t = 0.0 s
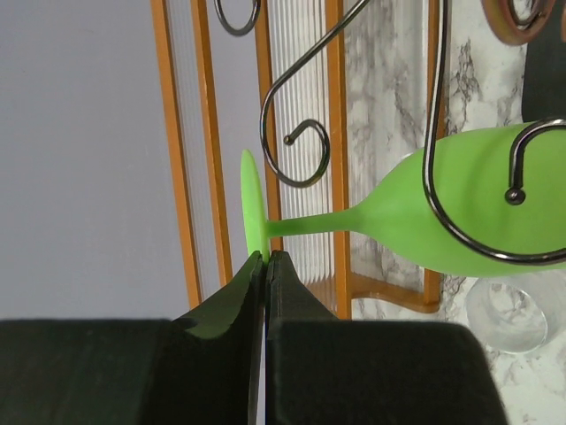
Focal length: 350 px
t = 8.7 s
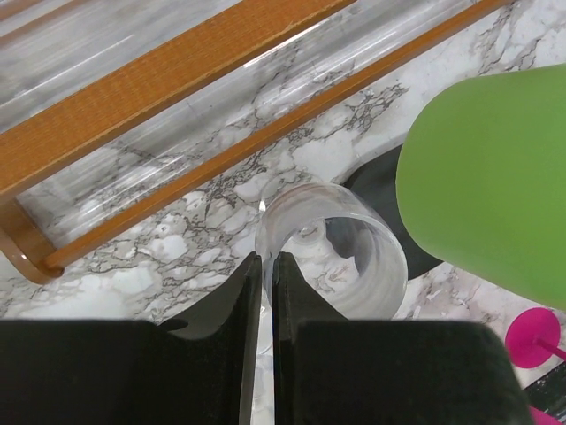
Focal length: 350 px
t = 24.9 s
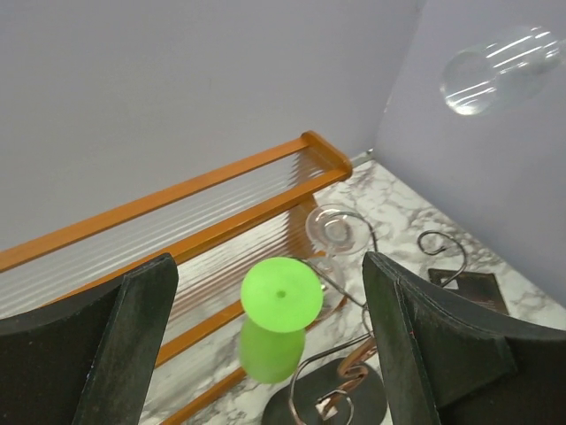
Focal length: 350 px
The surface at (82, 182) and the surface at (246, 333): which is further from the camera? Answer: surface at (82, 182)
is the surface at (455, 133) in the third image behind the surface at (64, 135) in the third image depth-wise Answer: yes
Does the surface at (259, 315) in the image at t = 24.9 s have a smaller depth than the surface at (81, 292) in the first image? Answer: yes
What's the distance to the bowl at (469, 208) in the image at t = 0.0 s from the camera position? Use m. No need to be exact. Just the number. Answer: 0.15
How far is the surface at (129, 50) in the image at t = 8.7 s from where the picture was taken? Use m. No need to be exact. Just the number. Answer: 0.27
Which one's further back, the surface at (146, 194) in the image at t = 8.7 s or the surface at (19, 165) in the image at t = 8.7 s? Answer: surface at (146, 194) in the image at t = 8.7 s
